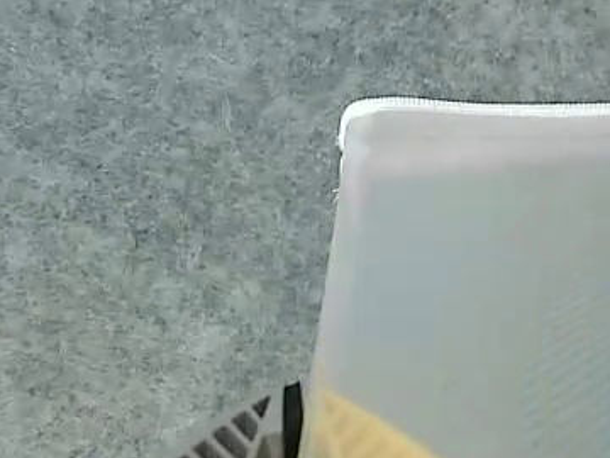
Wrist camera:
In the depth comparison of the surface at (349, 146) and the surface at (546, 375), the closer one is the surface at (546, 375).
The surface at (270, 358) and the translucent white pouch at (573, 314) are 0.109 m apart.
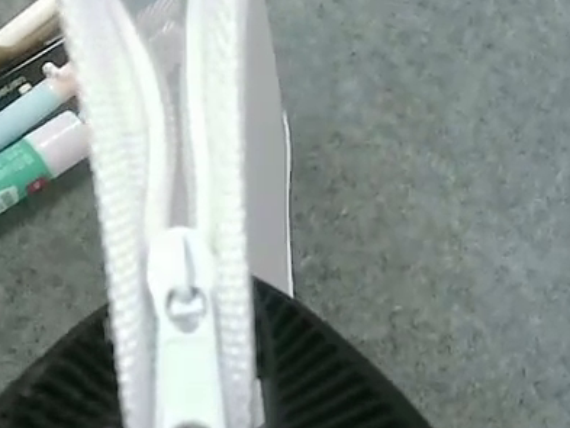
In the depth comparison of the surface at (302, 241) and the pouch at (153, 86), the closer one is the pouch at (153, 86).
The surface at (311, 364) and the pouch at (153, 86) are 0.051 m apart.
